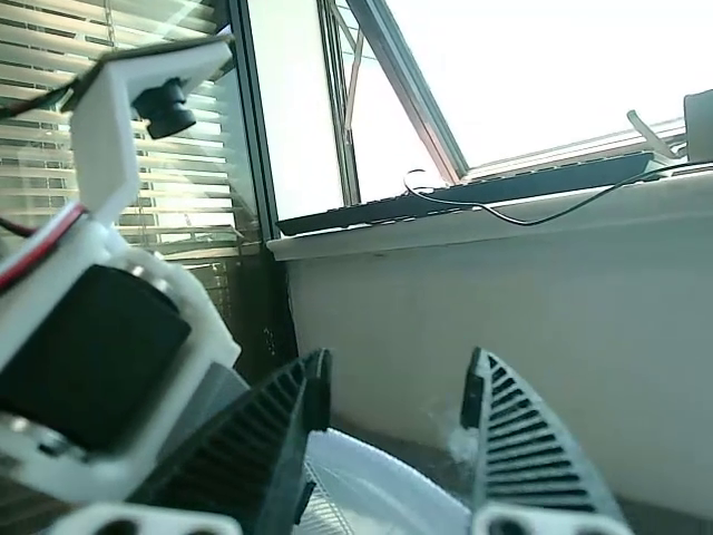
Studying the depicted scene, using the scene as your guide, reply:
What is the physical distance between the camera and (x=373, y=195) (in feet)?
3.639

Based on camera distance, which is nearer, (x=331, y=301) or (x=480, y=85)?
(x=331, y=301)

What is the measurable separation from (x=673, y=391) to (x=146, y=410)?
42.3 centimetres

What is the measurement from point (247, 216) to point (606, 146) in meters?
0.706

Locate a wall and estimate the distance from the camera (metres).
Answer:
(535, 302), 0.488 metres

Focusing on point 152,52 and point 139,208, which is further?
point 139,208

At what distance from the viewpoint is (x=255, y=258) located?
836 mm

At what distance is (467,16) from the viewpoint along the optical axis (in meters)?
1.028

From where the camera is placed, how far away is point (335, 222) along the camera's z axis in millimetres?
687

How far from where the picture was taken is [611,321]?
1.436ft

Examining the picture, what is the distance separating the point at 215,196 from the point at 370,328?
37.4 cm

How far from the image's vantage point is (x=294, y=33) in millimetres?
1011

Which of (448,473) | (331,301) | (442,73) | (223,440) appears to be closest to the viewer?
(223,440)

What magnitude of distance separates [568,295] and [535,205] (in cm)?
8.9

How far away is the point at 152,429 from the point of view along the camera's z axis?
0.116 meters

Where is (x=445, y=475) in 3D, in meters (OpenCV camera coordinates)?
(0.078, 0.216, 0.524)

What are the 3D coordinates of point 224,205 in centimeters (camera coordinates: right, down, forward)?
(-24.8, -10.6, 85.8)

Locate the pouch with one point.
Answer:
(373, 490)

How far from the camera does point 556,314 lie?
0.474m
